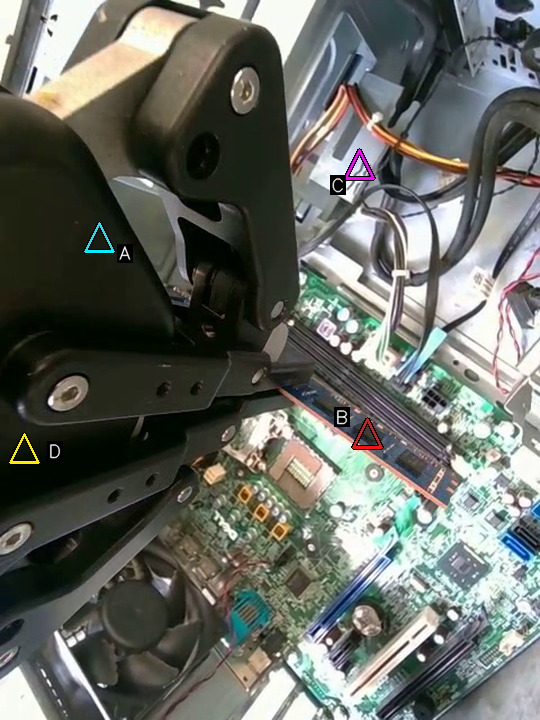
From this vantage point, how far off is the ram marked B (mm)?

Approximately 144 mm.

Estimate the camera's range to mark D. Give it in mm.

Approximately 67 mm.

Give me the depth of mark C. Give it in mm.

Approximately 239 mm.

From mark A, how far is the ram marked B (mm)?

Approximately 107 mm.

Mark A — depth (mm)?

Approximately 64 mm.

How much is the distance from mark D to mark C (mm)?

Approximately 225 mm.

